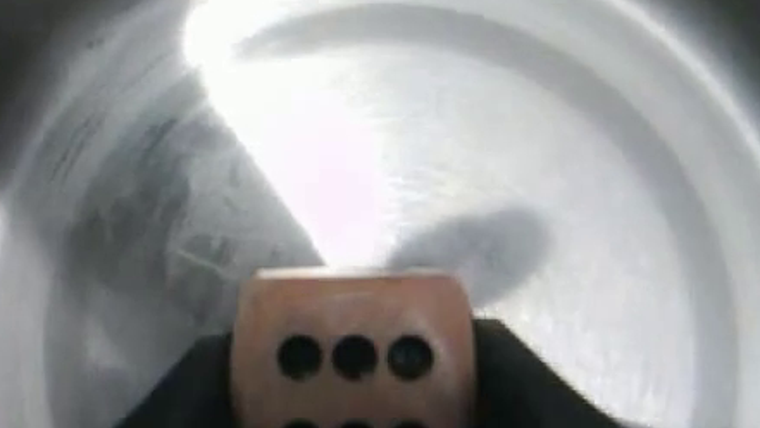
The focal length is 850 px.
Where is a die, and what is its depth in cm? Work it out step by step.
Pixel: (350, 366)
Edge pixels: (231, 398), (473, 398)
Size in the image = 473 - 231 = 242 px
Actual size ≈ 3.0 cm
Distance from the camera = focal length * actual size / size in the image = 850 * 3.0 / 242 = 10.5 cm
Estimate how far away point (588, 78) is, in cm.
14.1
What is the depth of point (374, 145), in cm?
14.4
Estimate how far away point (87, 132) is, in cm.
14.6
